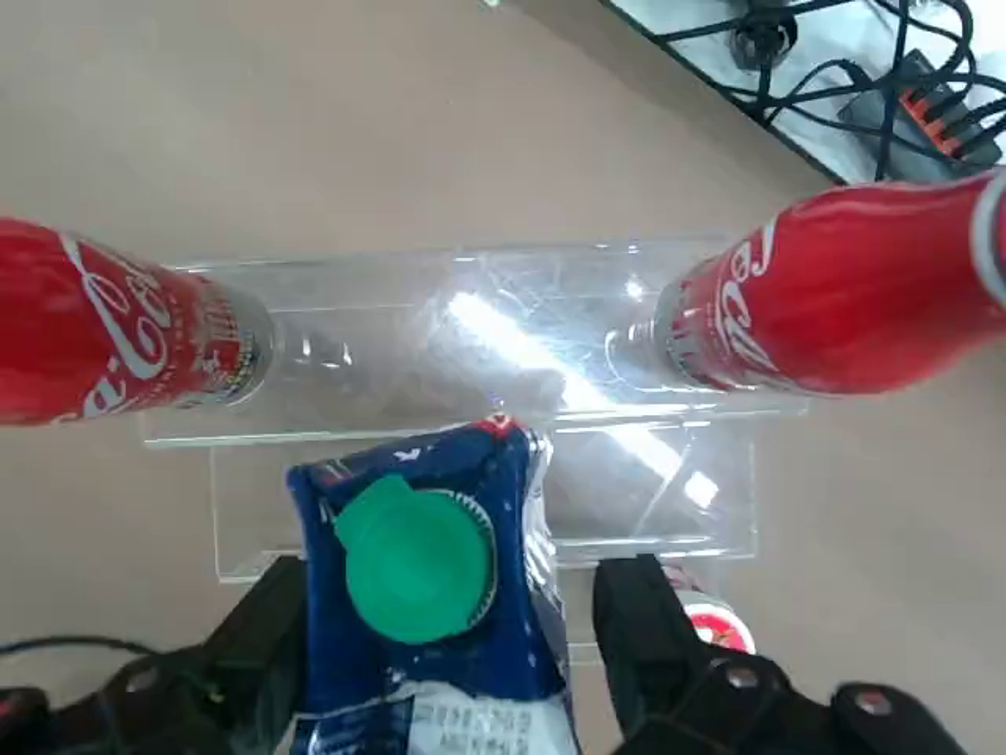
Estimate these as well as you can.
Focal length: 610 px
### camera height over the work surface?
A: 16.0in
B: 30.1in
A

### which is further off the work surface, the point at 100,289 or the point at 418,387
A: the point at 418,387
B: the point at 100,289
B

